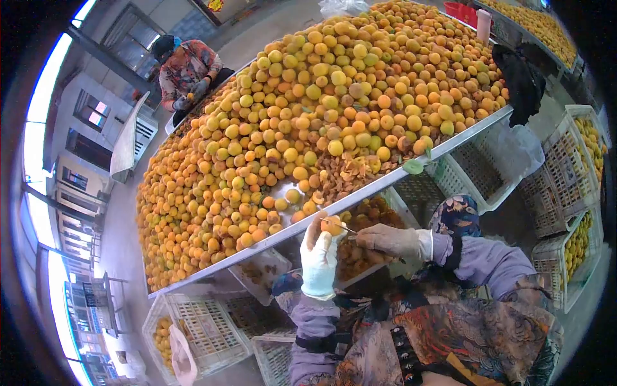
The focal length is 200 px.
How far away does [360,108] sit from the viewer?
51.7cm

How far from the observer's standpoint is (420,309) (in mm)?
281

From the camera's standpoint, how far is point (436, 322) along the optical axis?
0.232m

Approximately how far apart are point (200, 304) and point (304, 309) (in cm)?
60.1

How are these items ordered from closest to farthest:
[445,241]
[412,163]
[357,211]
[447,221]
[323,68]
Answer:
[445,241]
[447,221]
[412,163]
[323,68]
[357,211]

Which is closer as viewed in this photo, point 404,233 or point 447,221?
point 404,233

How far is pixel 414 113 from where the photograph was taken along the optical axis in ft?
1.490

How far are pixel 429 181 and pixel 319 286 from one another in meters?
0.761

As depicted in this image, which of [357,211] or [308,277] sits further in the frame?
[357,211]

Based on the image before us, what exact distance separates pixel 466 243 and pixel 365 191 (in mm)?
253

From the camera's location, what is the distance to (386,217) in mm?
719

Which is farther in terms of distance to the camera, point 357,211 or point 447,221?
point 357,211

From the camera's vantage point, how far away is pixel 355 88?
47.4 centimetres

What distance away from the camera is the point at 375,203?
2.522ft

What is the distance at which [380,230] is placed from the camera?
34.6 centimetres

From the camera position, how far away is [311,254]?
351 millimetres

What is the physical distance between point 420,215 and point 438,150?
46.5cm

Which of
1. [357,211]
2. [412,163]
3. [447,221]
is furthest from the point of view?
[357,211]

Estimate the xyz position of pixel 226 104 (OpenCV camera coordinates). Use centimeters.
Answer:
(-32.5, -33.4, 60.2)

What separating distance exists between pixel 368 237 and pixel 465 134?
1.262ft

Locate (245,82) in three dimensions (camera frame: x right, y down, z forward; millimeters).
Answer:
(-246, -394, 559)

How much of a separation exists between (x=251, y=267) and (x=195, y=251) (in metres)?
0.436

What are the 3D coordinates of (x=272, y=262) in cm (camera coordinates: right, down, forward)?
(-22.9, 33.0, 95.5)
